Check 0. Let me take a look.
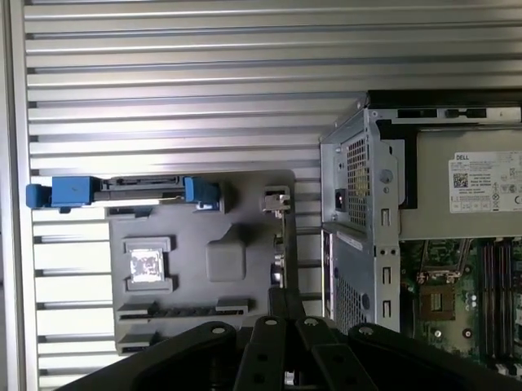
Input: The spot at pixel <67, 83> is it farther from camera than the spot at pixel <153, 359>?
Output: yes
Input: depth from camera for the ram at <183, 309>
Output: 368mm
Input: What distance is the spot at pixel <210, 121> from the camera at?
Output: 377mm
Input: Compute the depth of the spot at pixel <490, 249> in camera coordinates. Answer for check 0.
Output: 363mm
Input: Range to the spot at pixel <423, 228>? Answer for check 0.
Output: 225mm
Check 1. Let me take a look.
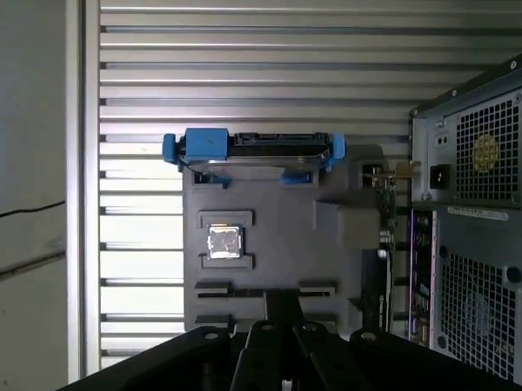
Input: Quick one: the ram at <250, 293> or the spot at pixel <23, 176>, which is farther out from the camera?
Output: the spot at pixel <23, 176>
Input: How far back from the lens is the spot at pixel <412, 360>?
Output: 94mm
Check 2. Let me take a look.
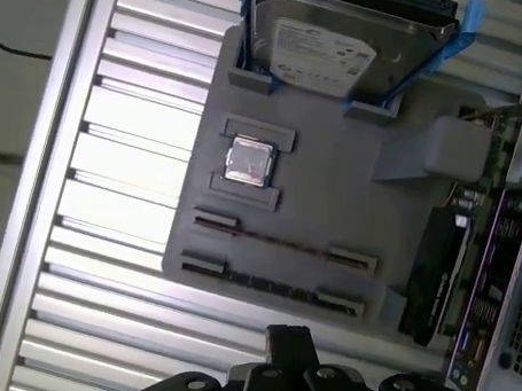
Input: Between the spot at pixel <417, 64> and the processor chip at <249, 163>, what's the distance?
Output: 142mm
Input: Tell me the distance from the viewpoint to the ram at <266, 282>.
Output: 357mm
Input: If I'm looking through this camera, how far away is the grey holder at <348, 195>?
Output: 359mm
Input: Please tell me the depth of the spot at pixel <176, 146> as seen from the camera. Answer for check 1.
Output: 217mm
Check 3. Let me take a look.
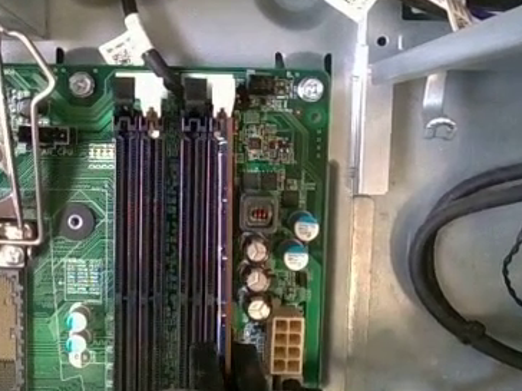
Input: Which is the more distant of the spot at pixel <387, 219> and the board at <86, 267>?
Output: the spot at pixel <387, 219>
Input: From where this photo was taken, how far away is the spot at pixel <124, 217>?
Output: 173mm
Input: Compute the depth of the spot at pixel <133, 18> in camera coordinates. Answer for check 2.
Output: 364mm
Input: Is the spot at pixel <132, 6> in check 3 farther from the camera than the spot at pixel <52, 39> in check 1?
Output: no
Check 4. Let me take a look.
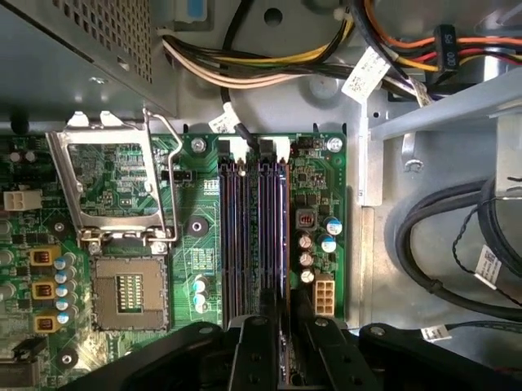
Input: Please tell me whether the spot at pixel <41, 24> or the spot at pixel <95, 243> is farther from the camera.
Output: the spot at pixel <95, 243>
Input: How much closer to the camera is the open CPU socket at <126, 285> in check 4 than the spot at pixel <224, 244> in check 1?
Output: 180mm
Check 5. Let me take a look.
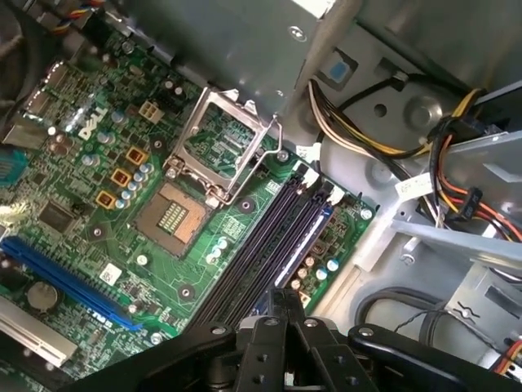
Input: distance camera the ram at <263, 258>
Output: 224mm
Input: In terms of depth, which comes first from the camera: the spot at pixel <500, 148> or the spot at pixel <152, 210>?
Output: the spot at pixel <500, 148>
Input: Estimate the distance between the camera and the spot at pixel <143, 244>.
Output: 228mm
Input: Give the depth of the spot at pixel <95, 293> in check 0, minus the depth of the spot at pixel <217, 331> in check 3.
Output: 211mm
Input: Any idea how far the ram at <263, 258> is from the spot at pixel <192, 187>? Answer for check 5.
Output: 70mm
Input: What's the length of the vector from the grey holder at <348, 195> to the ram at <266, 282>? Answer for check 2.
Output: 94mm
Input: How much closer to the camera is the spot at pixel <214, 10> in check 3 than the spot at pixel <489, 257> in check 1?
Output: 62mm
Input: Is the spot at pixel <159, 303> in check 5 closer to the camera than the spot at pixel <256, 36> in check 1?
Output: yes
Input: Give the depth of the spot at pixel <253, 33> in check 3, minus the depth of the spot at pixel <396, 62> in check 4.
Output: 47mm
